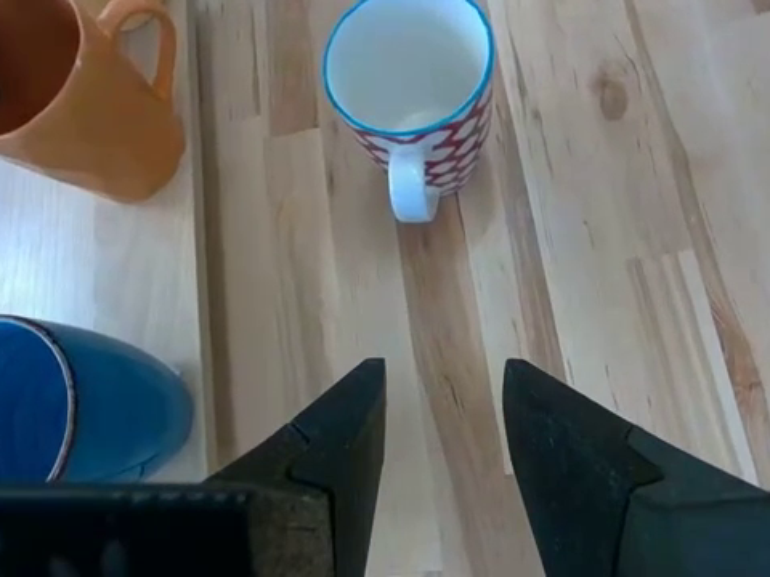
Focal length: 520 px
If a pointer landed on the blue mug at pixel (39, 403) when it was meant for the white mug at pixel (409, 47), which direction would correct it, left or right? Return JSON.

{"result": "right"}

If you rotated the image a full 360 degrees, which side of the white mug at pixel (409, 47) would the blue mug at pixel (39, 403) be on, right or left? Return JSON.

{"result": "left"}

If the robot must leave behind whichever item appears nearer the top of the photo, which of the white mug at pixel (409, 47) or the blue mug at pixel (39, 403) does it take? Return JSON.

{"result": "the blue mug"}

